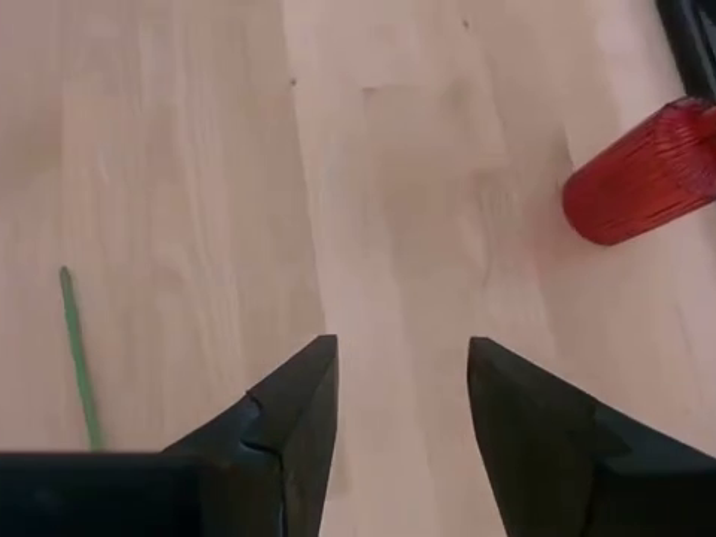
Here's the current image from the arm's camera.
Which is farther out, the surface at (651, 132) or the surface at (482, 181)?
surface at (482, 181)
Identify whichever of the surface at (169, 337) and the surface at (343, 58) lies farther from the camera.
surface at (343, 58)
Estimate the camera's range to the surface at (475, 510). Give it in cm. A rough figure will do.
27
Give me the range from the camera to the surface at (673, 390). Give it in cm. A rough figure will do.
31
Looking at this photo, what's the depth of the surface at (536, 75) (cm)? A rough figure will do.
35
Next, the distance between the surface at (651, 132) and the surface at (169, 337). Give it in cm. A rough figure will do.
28
